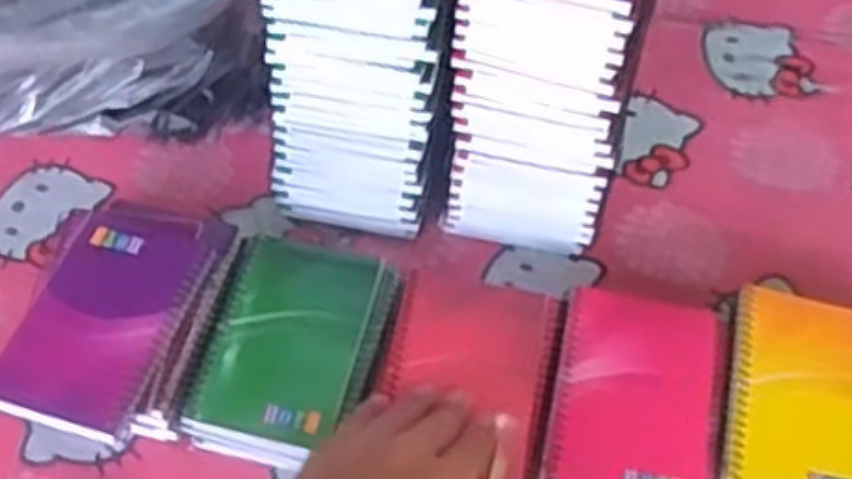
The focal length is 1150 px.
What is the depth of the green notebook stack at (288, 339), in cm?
65.8
